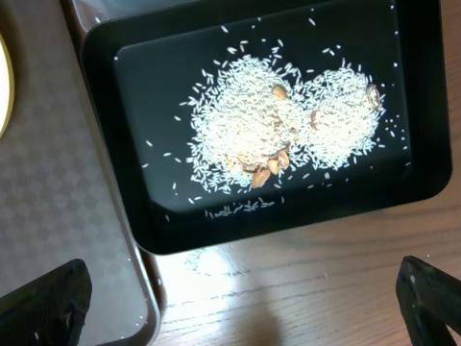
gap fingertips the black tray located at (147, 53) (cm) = 23.2
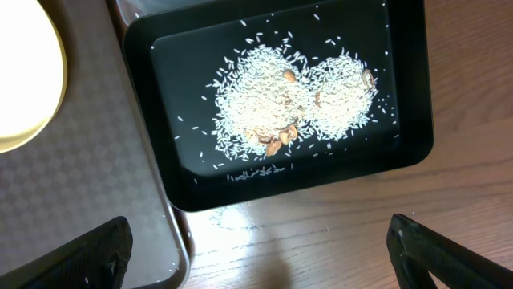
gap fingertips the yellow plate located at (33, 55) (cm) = 30.3
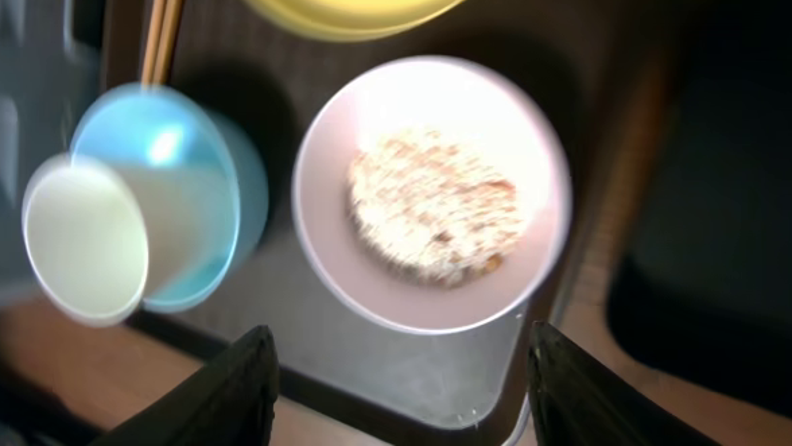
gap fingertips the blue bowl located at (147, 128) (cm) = 22.2
